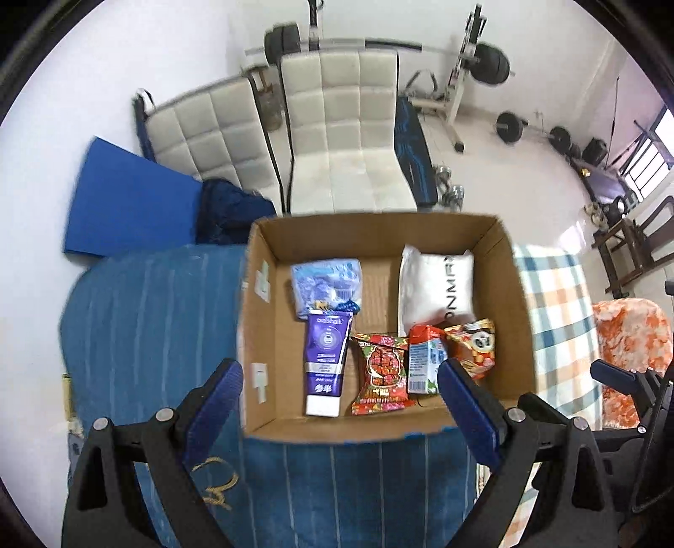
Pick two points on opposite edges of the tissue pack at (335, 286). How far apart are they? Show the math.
Real size ≈ 11.0 cm
Opposite edges: (293, 293), (361, 282)
Size in the image = √((361 − 293)² + (293 − 282)²) = 69 px
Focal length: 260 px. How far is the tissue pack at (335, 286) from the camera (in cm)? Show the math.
Depth = focal length × real size ÷ size in the image = 260 × 11.0 ÷ 69 = 41.4 cm
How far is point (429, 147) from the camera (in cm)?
159.0
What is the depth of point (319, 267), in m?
0.412
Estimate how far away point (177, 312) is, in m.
0.428
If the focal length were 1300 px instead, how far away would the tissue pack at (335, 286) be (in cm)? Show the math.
Depth = focal length × real size ÷ size in the image = 1300 × 11.0 ÷ 69 = 207.2 cm
